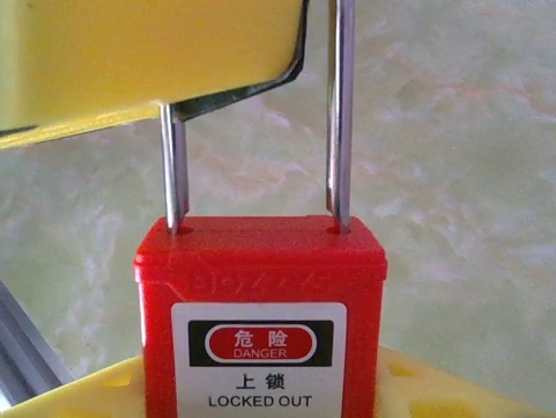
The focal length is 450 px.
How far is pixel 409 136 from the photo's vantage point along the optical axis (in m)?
0.24

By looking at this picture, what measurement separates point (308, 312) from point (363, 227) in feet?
0.07

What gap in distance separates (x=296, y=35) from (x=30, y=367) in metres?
0.29

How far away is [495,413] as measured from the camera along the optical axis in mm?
67

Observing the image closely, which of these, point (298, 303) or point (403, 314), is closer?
point (298, 303)

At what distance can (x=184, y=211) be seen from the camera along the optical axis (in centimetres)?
7.8

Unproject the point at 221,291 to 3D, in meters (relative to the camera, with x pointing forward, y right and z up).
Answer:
(0.069, -0.009, -0.013)

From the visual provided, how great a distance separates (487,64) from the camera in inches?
9.43

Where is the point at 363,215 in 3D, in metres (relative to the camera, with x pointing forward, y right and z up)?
(0.235, 0.044, -0.004)

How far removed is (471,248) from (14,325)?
273 millimetres

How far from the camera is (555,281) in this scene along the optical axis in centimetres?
20.2

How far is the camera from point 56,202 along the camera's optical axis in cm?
29.5

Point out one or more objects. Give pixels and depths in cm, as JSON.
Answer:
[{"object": "red padlock", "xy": [259, 344], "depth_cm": 7.1}]

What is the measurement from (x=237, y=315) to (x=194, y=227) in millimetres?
19

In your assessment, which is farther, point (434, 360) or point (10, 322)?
point (10, 322)

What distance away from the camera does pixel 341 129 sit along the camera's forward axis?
78mm

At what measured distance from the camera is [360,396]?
0.07 meters

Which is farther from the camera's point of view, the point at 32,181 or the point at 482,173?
the point at 32,181
